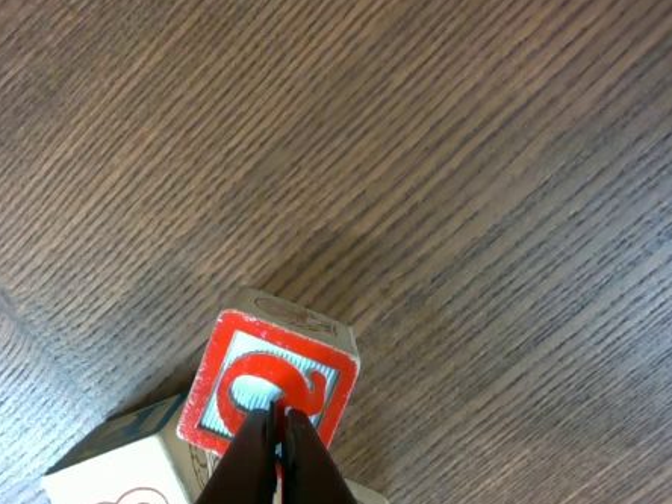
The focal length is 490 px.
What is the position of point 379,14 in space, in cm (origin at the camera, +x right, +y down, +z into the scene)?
(1.0, -5.8, 12.2)

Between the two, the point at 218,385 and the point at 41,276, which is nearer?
the point at 218,385

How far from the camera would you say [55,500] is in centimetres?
9.7

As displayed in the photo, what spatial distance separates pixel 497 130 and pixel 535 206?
2.1 cm

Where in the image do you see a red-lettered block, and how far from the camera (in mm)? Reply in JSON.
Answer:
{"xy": [308, 359], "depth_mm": 94}

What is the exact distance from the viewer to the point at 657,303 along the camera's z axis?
13.0 cm

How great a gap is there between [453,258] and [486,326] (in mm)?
19

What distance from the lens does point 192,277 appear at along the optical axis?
0.125m

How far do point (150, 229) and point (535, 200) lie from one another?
9.7 centimetres

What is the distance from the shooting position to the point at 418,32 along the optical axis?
123 millimetres

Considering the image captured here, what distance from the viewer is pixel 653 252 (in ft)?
0.422

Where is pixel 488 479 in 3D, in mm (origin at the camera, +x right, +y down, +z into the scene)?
(39, 59, 131)

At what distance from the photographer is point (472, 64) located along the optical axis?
12.4cm

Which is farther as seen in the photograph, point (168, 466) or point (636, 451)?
point (636, 451)

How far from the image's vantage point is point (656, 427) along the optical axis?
0.432 ft

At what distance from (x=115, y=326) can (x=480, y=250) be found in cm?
9.6

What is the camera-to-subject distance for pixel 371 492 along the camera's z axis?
0.128 meters
